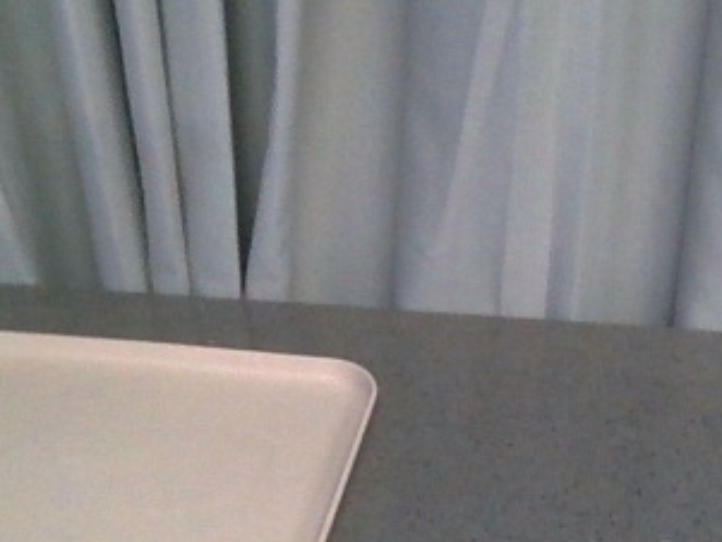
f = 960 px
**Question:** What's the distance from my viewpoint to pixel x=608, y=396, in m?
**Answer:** 0.573 metres.

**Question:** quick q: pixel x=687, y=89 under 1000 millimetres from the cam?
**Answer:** Yes.

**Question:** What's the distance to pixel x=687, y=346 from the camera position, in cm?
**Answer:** 62.7 centimetres.

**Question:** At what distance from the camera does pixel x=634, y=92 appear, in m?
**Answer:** 0.590 metres.

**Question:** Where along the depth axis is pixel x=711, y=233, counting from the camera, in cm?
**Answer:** 59.7 centimetres.

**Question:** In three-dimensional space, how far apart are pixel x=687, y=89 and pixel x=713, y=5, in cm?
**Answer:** 5.1 centimetres.

